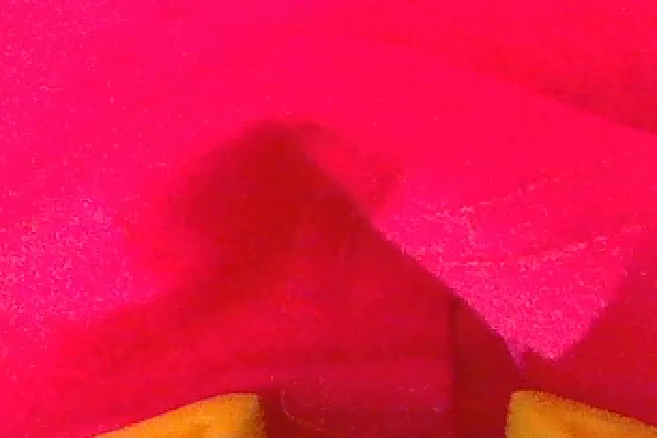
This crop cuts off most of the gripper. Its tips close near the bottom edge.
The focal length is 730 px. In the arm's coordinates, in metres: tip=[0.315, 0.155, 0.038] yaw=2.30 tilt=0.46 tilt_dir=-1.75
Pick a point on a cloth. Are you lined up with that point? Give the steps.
Cloth: pixel (382, 72)
Going straight down, the gripper lands at: (401, 402)
Gap right in the image: about -0.005 m
Gap up in the image: about 0.045 m
Image right, in the arm's axes = (cos(yaw), sin(yaw)) = (cos(2.30), sin(2.30)) = (-0.666, 0.746)
Image up, in the arm's axes = (-sin(yaw), cos(yaw)) = (-0.746, -0.666)
Move = gap right * image right + gap up * image up = -0.005 * (-0.666, 0.746) + 0.045 * (-0.746, -0.666) = (-0.030, -0.034) m
Target = tip + move = (0.315, 0.155) + (-0.030, -0.034) = (0.285, 0.121) m
Distance to move = sqrt((-0.030)^2 + (-0.034)^2) = 0.045 m
Lined up (within 0.02 m)? 0.045 >= 0.02, so no
